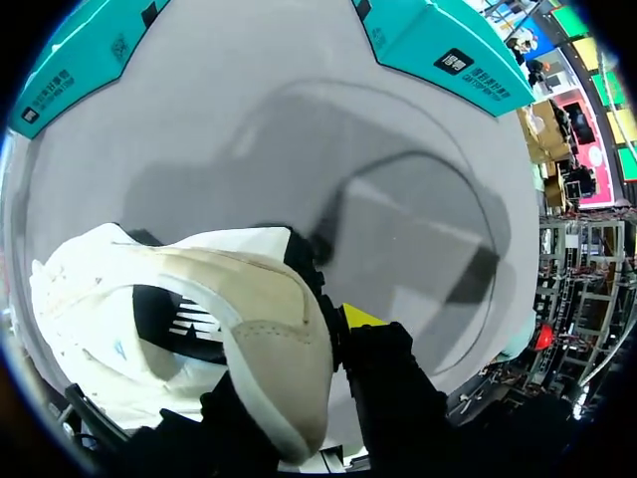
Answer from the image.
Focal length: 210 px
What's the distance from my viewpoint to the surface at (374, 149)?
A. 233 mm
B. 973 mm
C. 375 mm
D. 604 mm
A
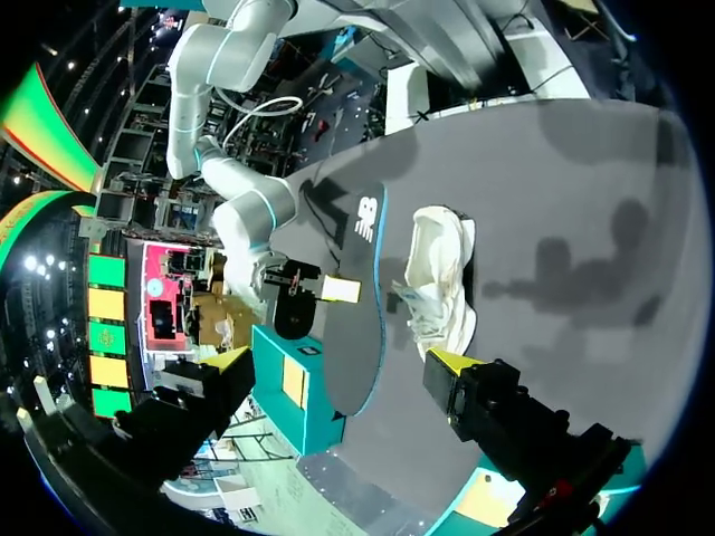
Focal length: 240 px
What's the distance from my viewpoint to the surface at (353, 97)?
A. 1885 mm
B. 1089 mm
A
